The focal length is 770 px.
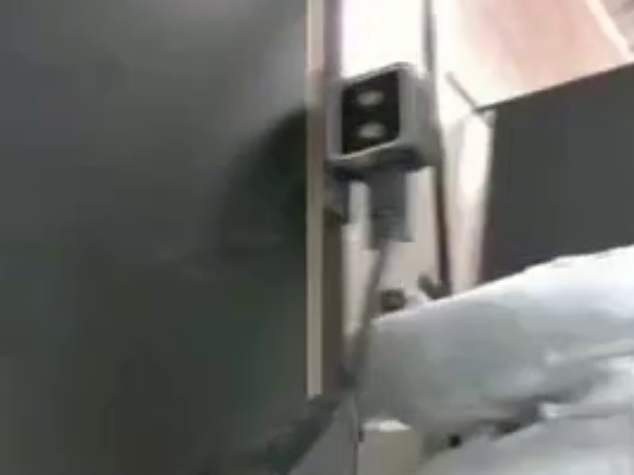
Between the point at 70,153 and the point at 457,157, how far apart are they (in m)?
2.453

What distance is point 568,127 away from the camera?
100.80 inches

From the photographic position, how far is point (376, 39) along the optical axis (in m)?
2.471

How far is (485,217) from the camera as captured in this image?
8.245 ft

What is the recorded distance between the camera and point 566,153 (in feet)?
8.116

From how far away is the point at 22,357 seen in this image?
0.836 ft

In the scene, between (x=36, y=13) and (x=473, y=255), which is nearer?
(x=36, y=13)

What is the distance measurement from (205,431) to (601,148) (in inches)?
91.64

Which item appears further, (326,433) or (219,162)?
(219,162)

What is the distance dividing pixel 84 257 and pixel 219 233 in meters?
0.066

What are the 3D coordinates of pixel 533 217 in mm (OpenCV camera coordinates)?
(684, -66, 2375)

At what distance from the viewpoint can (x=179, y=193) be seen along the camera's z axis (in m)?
0.321

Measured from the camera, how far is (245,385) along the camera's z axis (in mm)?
322

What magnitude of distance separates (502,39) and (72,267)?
3166 millimetres

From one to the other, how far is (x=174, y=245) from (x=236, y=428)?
0.076 meters

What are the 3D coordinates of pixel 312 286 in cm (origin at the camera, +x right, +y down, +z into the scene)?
(-0.1, 2.3, 37.0)

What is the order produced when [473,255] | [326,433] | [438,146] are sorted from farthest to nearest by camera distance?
1. [473,255]
2. [438,146]
3. [326,433]

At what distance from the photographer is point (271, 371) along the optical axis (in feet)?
1.100

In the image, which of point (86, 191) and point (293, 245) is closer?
point (86, 191)

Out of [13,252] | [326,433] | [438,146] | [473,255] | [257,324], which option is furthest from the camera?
[473,255]

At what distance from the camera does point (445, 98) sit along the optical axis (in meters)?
2.726

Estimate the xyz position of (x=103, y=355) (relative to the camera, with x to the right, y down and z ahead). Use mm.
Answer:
(-71, 40, 275)
